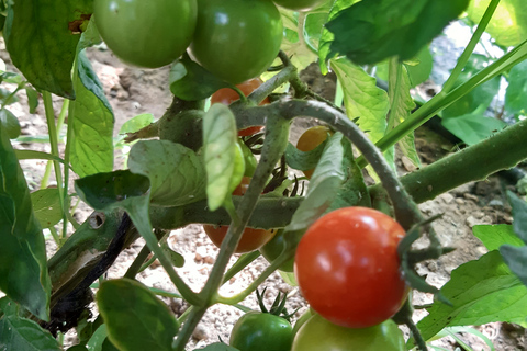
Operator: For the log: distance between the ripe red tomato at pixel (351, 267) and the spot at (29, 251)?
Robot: 8.7 cm
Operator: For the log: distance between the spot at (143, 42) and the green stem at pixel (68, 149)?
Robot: 9.9 cm
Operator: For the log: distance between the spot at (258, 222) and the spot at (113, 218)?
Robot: 4.5 cm
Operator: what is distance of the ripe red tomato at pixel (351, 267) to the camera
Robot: 16.0 cm
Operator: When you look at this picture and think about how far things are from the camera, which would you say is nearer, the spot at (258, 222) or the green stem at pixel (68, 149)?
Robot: the spot at (258, 222)
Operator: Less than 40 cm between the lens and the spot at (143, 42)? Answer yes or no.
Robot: yes
